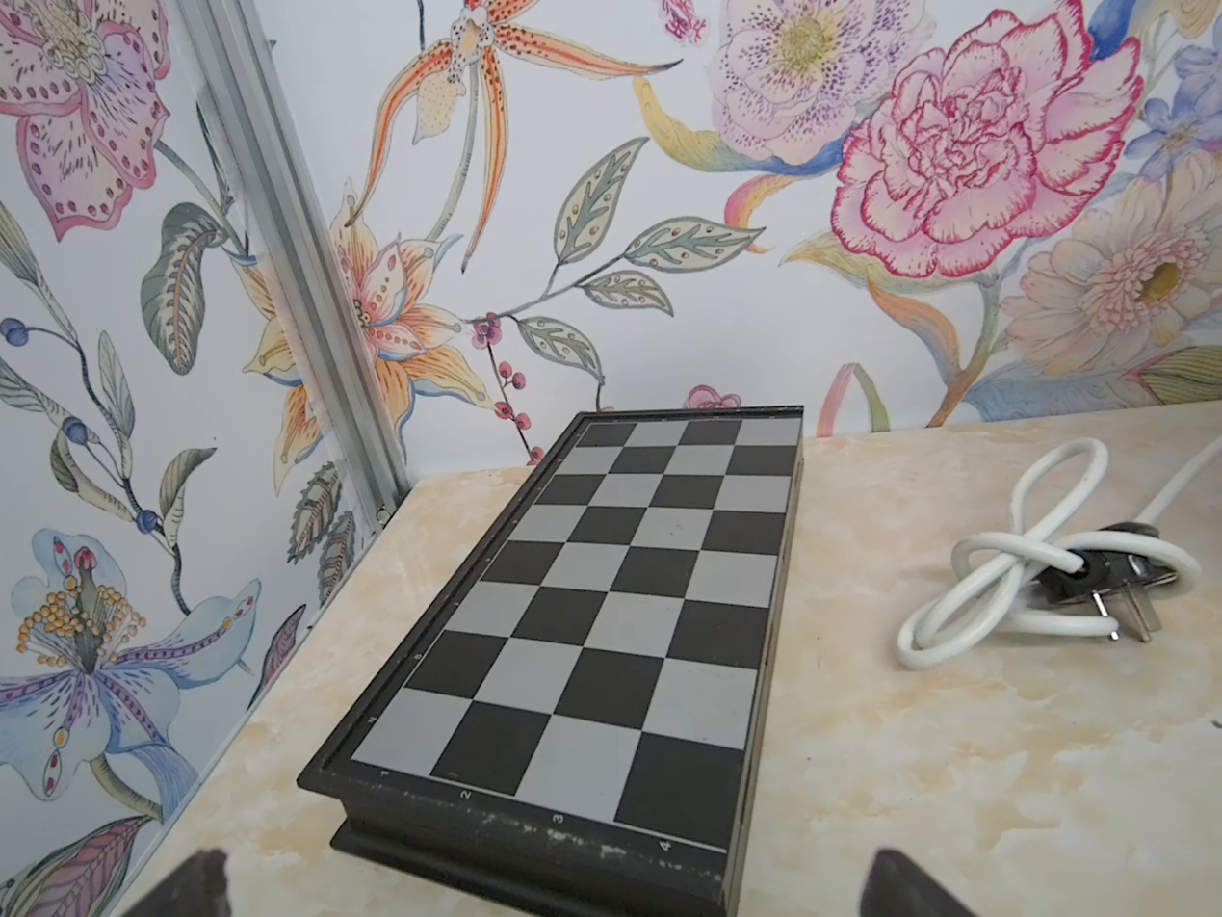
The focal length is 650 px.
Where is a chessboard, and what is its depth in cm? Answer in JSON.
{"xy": [534, 765], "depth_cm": 23.2}
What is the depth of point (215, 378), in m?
0.427
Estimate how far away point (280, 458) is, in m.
0.482
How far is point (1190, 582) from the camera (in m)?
0.244
